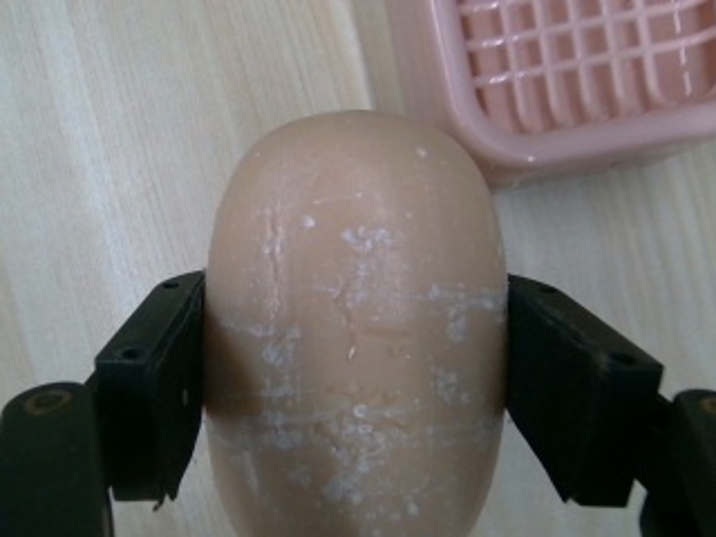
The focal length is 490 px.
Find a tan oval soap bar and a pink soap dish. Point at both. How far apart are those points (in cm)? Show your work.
Tan oval soap bar: at (354, 285), depth ≈ 7.2 cm
Pink soap dish: at (569, 83), depth ≈ 12.7 cm
Offset in the image plane ≈ 8.1 cm
Depth offset = 12.7 − 7.2 = 5.5 cm
Distance = √(offset in the image plane² + depth offset²) = √(8.1² + 5.5²) = 9.8 cm
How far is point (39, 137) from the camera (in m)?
0.15
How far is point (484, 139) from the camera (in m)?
0.11
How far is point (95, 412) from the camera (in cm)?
6.3
